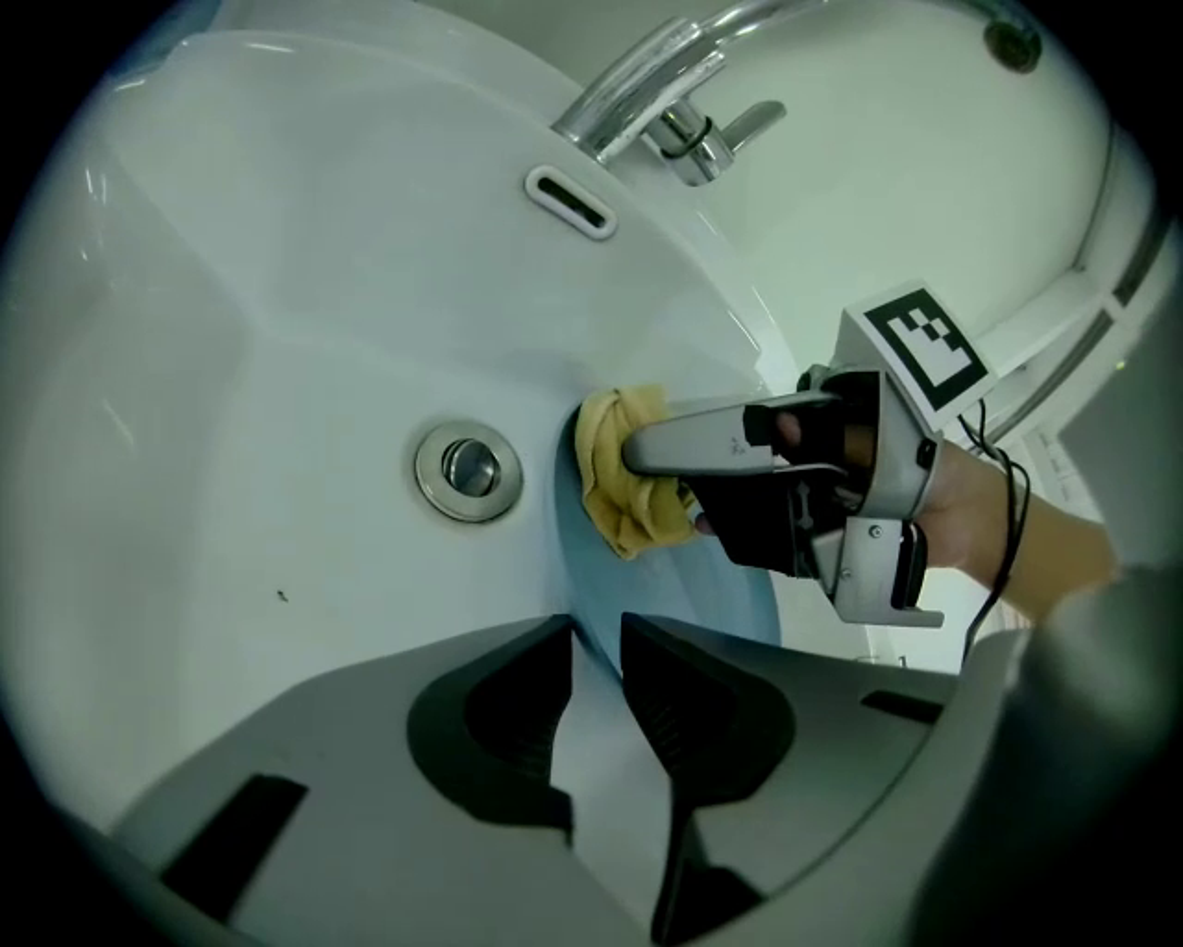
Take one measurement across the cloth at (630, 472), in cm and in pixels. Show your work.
Real size ~ 9.8 cm
Endpoints: (606, 391), (653, 549)
Apparent size = sqrt((653 - 606)**2 + (549 - 391)**2) = 165 px
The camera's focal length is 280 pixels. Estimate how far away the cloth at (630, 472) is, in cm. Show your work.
Depth = focal length * real size / apparent size = 280 * 9.8 / 165 = 16.6 cm
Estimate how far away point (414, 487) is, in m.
0.123
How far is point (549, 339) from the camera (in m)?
0.165
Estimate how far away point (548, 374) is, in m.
0.184
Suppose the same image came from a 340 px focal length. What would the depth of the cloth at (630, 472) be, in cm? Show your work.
Depth = focal length * real size / apparent size = 340 * 9.8 / 165 = 20.2 cm
